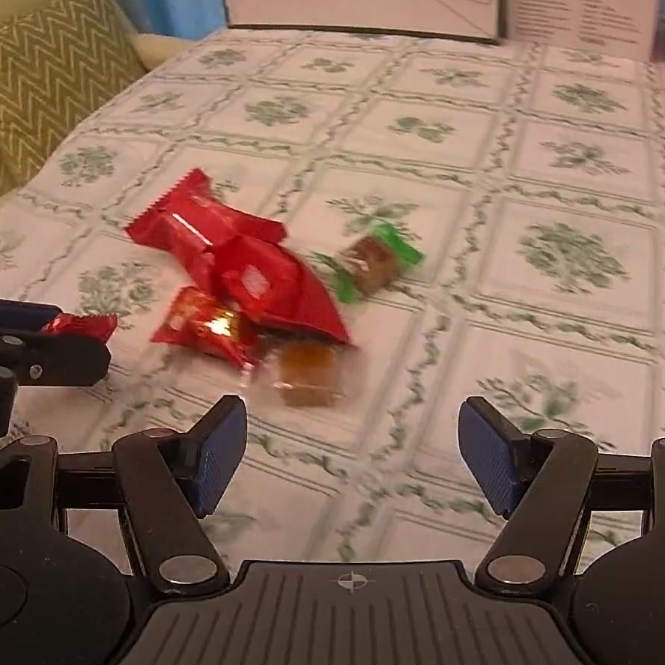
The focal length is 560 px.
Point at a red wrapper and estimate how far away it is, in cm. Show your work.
Pixel: (201, 322)
Endpoints: (202, 351), (217, 300)
Size in pixels = √((217 − 202)² + (351 − 300)²) = 53 px
Physical size ≈ 2.2 cm
Depth = focal length × physical size / size in pixels = 560 × 2.2 / 53 = 23.2 cm
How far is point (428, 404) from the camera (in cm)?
20.1
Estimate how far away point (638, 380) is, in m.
0.197
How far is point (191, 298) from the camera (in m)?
0.231
